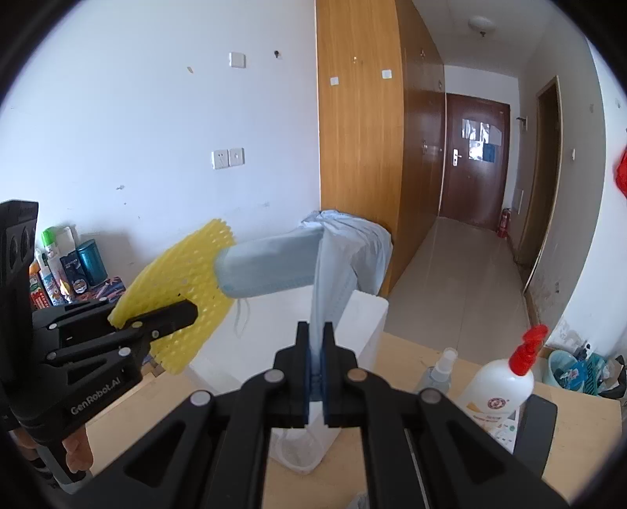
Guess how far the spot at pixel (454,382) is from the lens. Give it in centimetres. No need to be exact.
Close to 31 centimetres.
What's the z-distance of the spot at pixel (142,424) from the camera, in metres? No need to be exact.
It's 0.24 metres away.
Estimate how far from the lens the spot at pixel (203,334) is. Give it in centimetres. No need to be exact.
Maybe 16 centimetres.
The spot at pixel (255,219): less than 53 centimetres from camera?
No.
